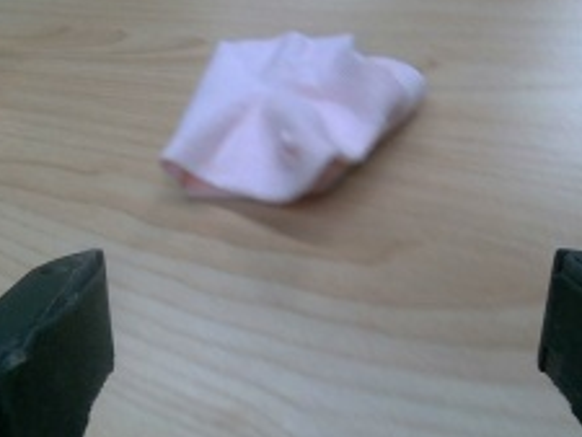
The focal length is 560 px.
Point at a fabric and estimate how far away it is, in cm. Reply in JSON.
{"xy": [298, 102], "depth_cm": 20.7}
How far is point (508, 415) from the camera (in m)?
0.151
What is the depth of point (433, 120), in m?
0.223
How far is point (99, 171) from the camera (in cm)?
24.1
